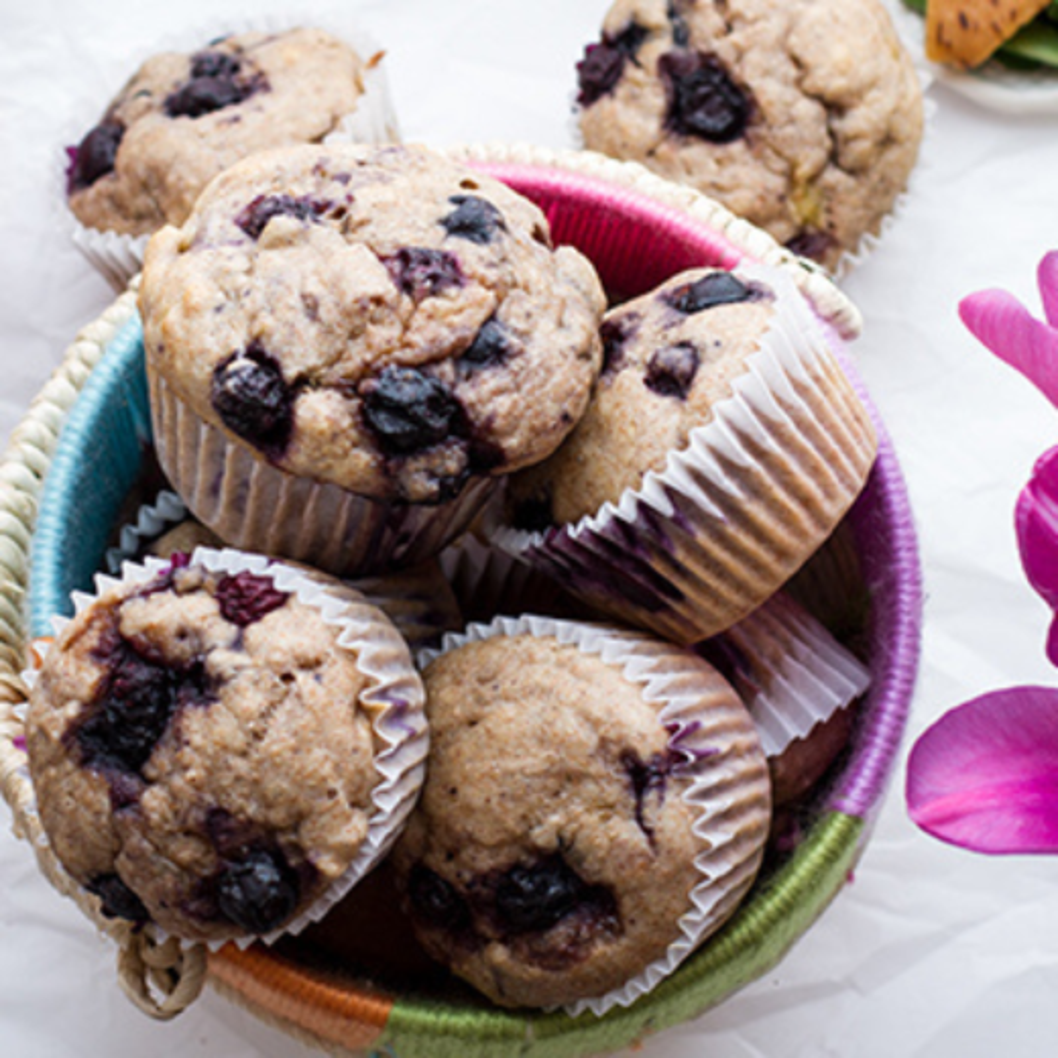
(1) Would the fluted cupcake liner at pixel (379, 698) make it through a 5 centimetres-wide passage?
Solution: Nope.
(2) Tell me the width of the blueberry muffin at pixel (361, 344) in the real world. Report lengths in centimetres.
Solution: 7.5 centimetres.
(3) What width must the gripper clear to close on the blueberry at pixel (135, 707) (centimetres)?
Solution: 1.6 centimetres.
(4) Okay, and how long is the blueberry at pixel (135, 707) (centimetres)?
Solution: 2.3 centimetres.
